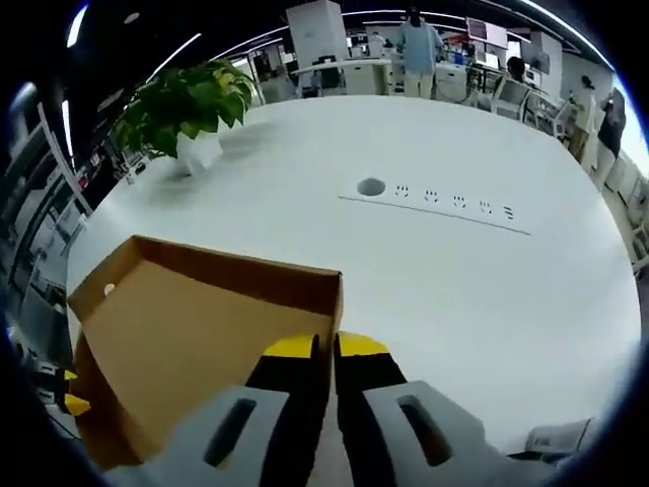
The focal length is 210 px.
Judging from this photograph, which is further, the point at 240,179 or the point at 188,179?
the point at 188,179

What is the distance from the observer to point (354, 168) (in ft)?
1.205

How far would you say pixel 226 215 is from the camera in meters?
0.351

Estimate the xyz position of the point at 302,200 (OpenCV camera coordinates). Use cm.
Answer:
(-3.6, -6.4, 33.4)

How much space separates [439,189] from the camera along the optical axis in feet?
0.981

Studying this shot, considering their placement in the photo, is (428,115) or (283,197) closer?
(283,197)

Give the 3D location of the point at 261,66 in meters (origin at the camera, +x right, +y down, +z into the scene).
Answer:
(-1.668, -4.521, 4.009)

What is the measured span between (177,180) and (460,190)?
0.724m

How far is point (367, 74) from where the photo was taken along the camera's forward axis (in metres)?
2.022

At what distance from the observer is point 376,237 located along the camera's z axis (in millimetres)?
262

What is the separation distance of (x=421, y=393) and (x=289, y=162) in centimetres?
44.2

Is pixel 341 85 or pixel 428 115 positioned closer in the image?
pixel 428 115

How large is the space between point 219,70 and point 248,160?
0.819 ft

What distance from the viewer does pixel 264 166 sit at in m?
0.435

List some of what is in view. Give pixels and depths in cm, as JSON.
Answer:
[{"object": "counter", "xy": [455, 295], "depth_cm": 19.5}]

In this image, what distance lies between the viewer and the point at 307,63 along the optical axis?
3534 mm

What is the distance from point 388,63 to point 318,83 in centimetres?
186.6

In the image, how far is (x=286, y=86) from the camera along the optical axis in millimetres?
3847
